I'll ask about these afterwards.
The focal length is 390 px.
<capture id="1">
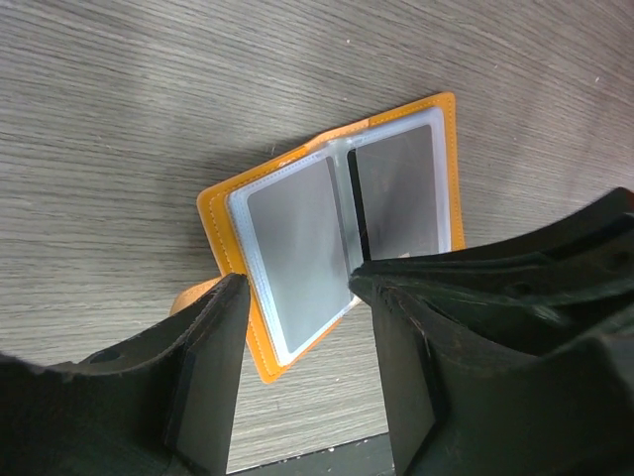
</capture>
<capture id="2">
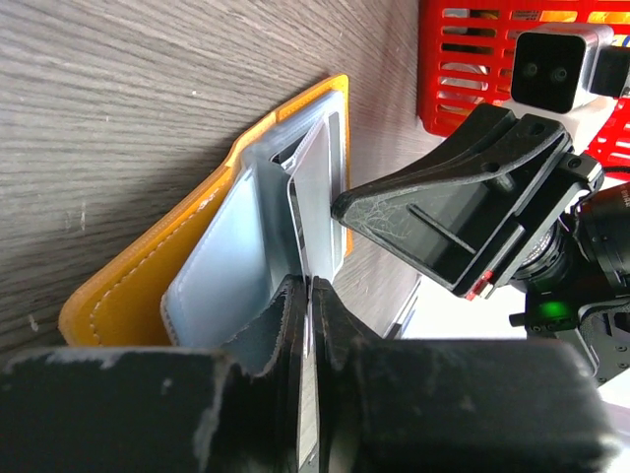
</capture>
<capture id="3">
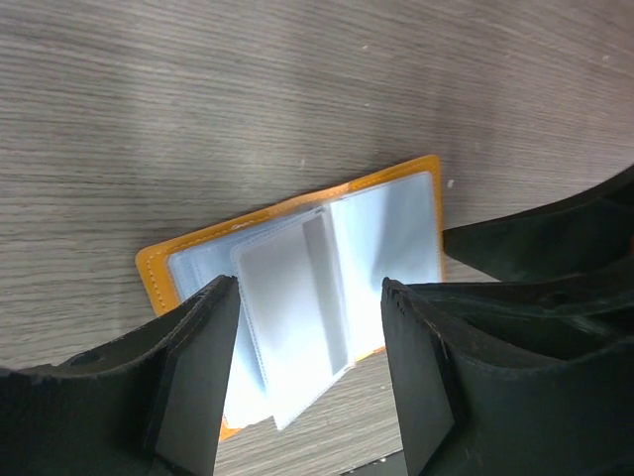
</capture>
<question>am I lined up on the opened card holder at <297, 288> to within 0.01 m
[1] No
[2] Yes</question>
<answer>[1]</answer>
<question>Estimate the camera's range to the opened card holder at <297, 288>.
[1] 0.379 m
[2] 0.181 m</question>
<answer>[2]</answer>
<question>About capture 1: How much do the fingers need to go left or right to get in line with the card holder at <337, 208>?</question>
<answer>0.013 m right</answer>
